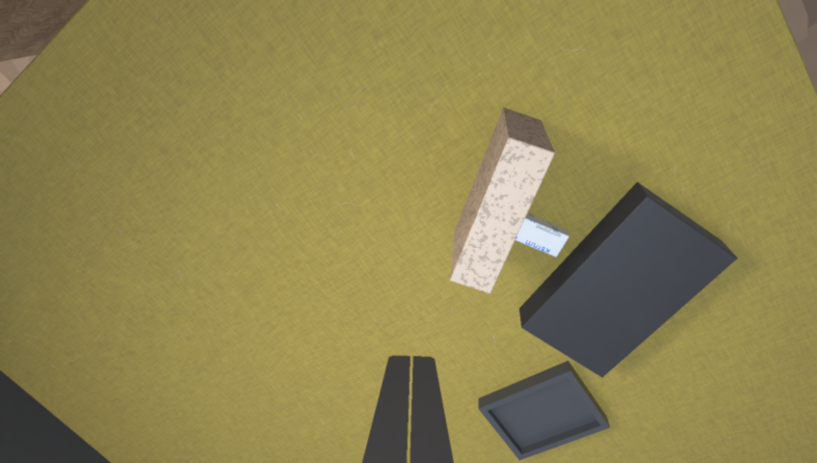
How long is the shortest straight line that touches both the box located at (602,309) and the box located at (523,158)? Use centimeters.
6.7
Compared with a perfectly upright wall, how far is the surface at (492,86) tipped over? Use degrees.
90
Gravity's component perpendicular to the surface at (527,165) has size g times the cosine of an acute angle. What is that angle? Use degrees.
0
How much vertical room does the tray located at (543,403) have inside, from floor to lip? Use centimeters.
0.9
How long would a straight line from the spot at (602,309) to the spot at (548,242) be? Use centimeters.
7.7
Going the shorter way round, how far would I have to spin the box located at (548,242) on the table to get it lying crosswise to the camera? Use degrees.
21
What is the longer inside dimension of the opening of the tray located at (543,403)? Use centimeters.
9.4
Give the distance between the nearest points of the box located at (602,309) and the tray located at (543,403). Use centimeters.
2.1
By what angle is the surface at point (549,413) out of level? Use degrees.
0
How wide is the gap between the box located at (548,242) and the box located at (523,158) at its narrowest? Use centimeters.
0.6
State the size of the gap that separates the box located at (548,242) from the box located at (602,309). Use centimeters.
1.4
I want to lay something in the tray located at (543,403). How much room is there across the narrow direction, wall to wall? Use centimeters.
7.3
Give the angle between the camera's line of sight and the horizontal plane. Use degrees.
63
